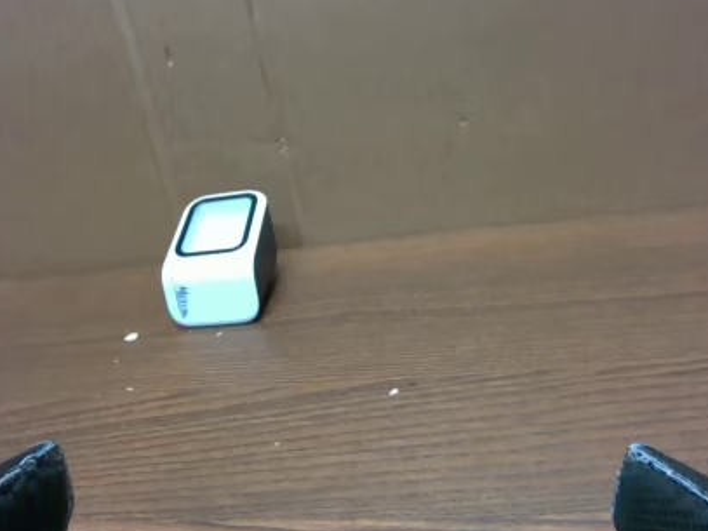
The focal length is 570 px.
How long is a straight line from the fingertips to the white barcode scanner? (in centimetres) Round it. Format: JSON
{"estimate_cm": 42}

